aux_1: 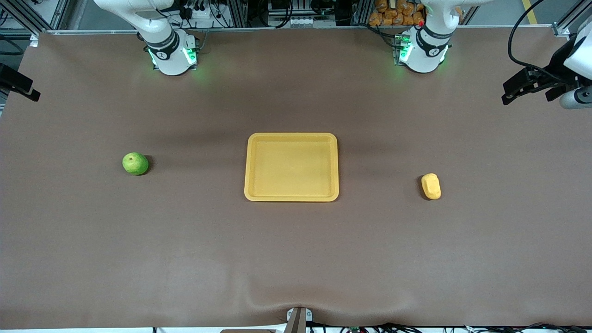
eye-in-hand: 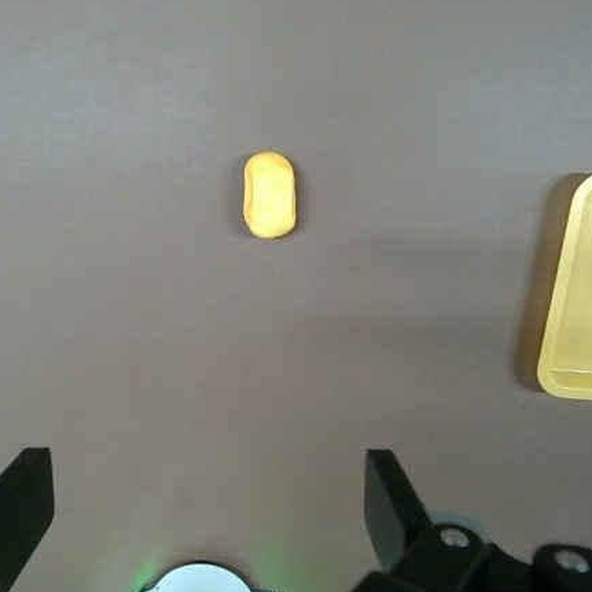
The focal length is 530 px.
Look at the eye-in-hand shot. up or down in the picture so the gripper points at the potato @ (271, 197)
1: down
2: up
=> 2
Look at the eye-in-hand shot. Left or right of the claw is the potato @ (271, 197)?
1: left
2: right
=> 2
